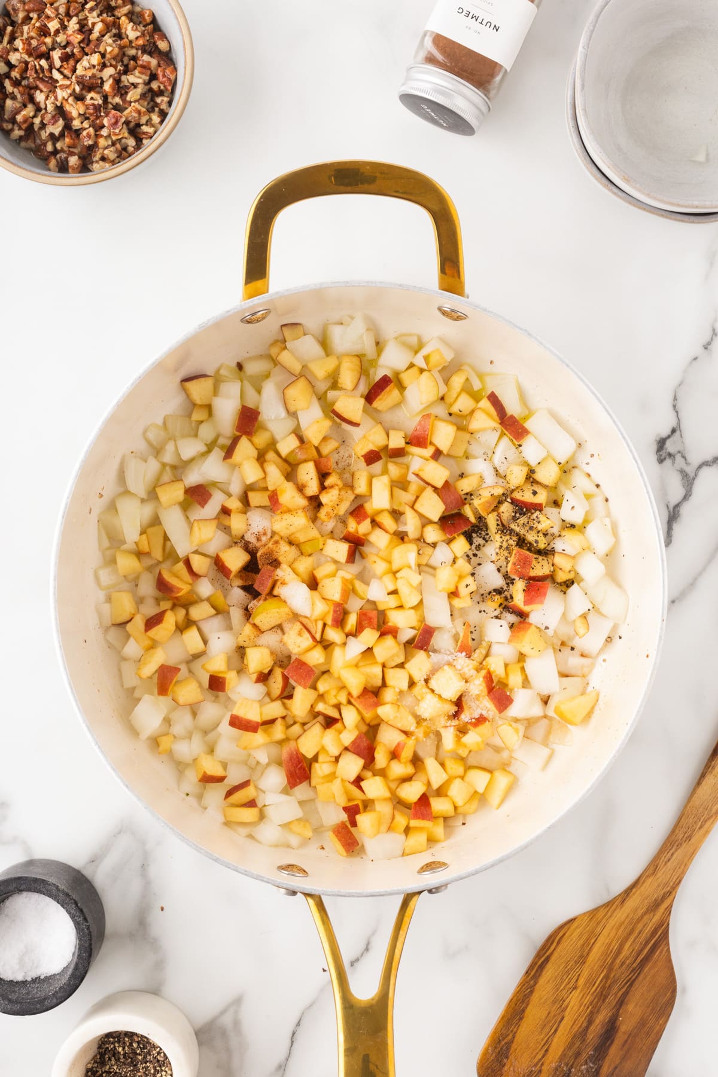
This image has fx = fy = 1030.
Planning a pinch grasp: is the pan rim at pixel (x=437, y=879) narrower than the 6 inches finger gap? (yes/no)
No.
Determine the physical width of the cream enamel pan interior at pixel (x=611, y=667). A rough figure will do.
12 inches.
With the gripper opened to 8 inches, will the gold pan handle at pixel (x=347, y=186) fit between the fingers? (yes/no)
Yes.
